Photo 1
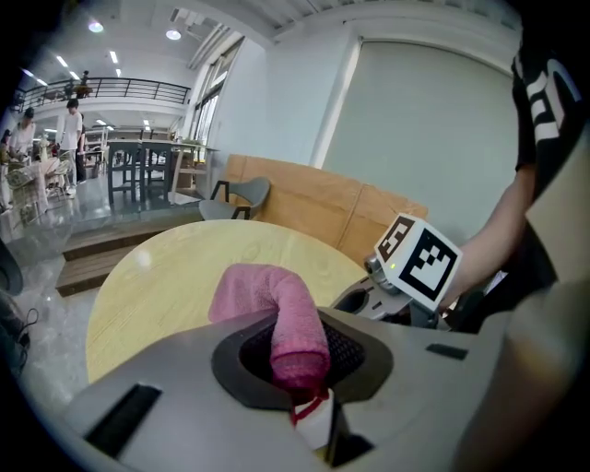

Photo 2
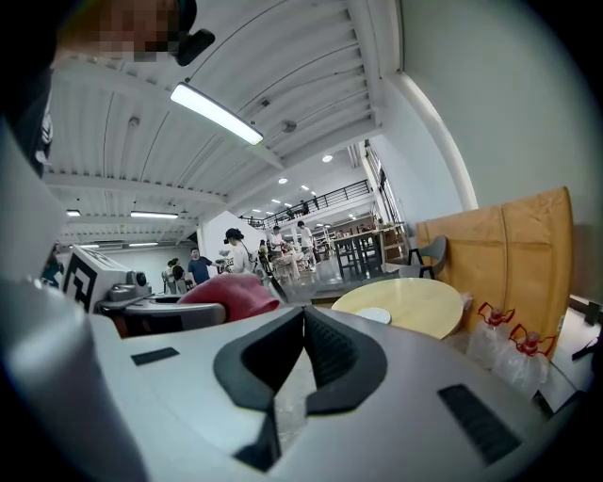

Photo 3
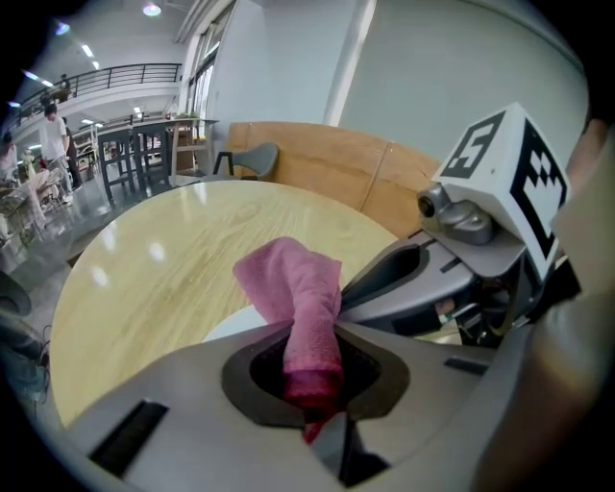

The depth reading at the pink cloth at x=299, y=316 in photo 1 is 7.4 cm.
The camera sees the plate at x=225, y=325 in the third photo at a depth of 9.9 cm.
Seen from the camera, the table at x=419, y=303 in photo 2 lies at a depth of 46.3 cm.
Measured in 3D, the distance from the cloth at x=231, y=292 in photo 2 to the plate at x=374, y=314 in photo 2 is 60.4 cm.
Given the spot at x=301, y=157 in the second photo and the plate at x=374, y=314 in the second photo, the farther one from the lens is the spot at x=301, y=157 in the second photo.
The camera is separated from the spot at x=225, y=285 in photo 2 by 14.0 cm.
